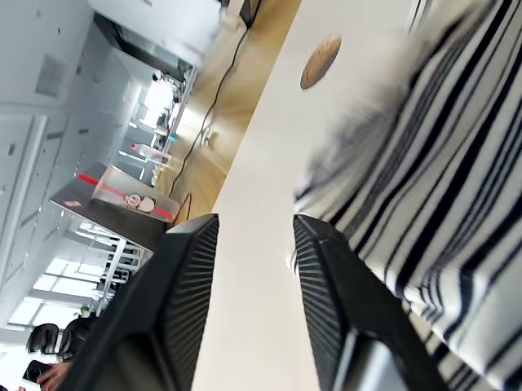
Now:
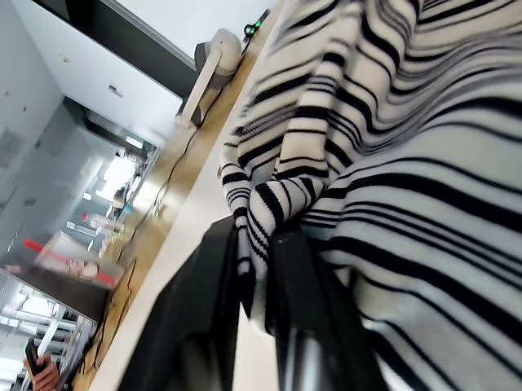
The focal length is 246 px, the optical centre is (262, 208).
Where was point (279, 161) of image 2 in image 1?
out of view
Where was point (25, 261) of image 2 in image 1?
[83, 195]
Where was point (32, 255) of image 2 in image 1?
[89, 189]
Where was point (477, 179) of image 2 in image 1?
out of view
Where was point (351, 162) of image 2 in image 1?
out of view
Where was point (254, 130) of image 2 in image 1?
moved
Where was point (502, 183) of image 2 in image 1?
out of view
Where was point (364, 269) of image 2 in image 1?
out of view
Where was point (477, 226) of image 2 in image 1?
out of view
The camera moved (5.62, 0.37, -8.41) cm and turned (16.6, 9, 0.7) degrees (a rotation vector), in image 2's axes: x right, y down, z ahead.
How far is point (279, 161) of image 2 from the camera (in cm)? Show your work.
Same point in image 1: out of view, so can't triangulate
Depth by eye ≈ 10.5 cm
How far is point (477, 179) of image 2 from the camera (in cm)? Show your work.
Same point in image 1: out of view, so can't triangulate
Depth by eye ≈ 7.0 cm
